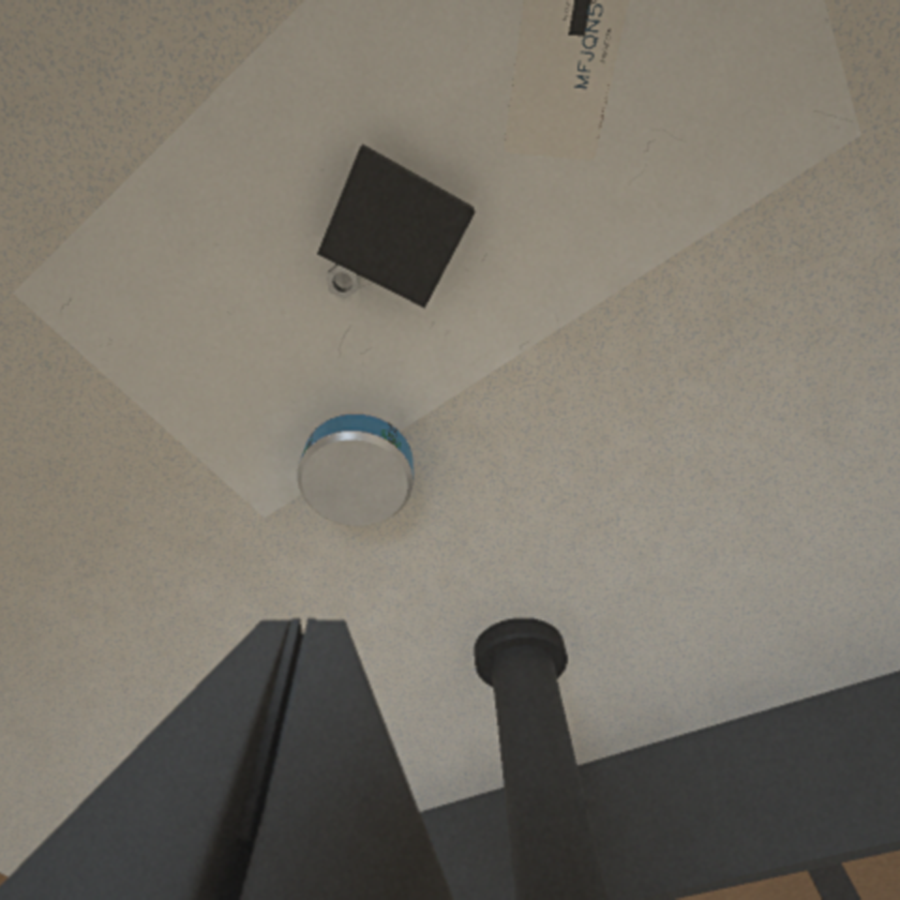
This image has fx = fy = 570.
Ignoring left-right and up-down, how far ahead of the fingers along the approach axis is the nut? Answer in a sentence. The forward distance from the fingertips along the gripper's pointing direction to the nut is 0.306 meters.
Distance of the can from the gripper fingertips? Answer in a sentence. The gap from the gripper tips to the can is around 0.319 meters.
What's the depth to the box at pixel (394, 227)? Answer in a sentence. As far as I can tell, the box is 0.331 meters from the camera.
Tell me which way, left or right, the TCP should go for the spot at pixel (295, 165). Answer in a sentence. In this image, the spot at pixel (295, 165) sits on the gripper's left.
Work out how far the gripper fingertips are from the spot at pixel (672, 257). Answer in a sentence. Distance from the claw tips to the spot at pixel (672, 257) is estimated at 0.360 meters.
